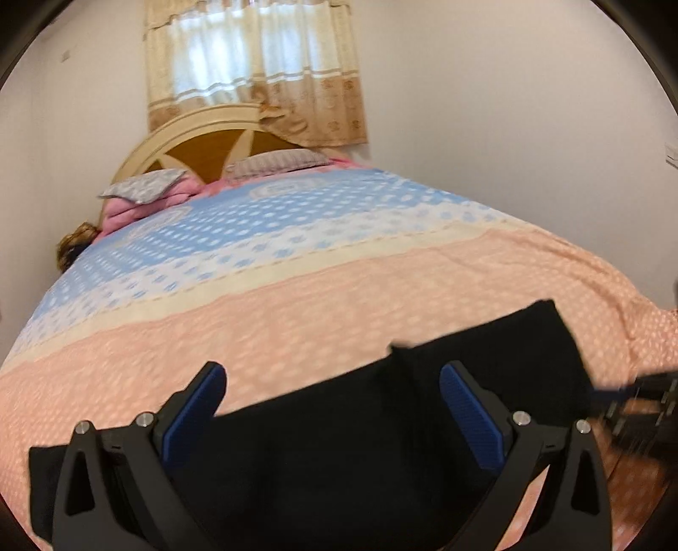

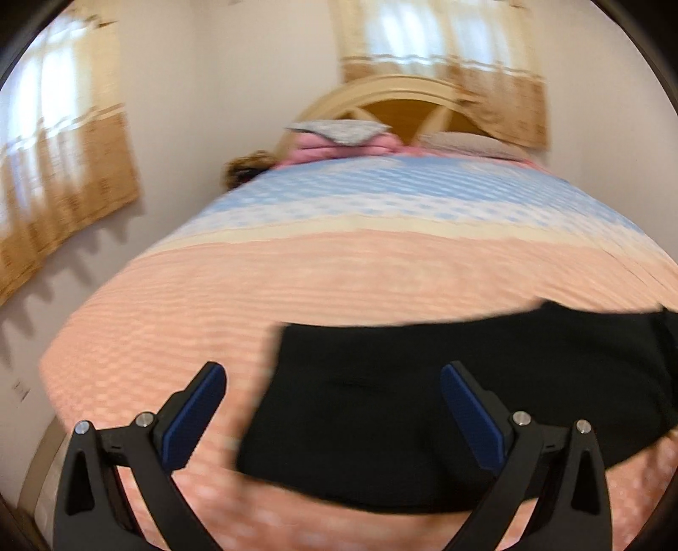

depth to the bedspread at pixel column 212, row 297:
31 centimetres
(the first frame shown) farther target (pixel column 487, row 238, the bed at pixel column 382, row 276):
pixel column 487, row 238
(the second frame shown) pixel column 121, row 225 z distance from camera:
102 centimetres
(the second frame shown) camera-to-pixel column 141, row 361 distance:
23 centimetres
